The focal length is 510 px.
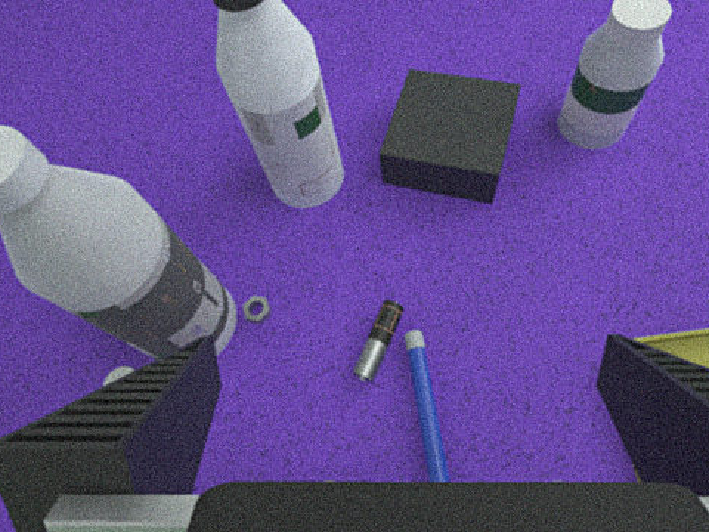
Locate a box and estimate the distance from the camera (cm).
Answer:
(449, 135), 33.6 cm

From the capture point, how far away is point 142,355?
33.5 cm

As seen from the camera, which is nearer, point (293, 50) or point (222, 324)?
point (293, 50)

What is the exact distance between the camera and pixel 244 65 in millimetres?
256

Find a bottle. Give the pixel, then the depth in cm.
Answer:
(92,246), 20.7 cm

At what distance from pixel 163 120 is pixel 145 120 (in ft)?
0.05

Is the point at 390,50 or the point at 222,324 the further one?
the point at 390,50

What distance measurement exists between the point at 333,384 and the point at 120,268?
0.15 m

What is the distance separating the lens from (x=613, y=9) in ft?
0.94

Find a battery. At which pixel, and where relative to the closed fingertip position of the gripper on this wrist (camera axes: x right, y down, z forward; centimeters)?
(378,340), offset (0.1, 2.0, 17.1)

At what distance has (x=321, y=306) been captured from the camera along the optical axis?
0.33 metres

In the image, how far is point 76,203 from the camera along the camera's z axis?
201 mm

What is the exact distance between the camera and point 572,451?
0.28m

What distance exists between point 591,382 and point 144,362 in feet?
0.91

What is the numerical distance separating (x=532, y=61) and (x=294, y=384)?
30.5 centimetres

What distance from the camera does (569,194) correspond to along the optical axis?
0.35 metres

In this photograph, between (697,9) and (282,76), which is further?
(697,9)

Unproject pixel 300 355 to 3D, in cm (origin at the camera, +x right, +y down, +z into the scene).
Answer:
(-3.4, 5.7, 32.2)

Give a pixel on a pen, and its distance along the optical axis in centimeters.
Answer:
(426, 408), 28.8 centimeters

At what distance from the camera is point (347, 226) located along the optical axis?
0.36 metres

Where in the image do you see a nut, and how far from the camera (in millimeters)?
(253, 305), 336 millimeters

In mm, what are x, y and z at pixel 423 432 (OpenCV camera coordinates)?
(38, 93, 285)
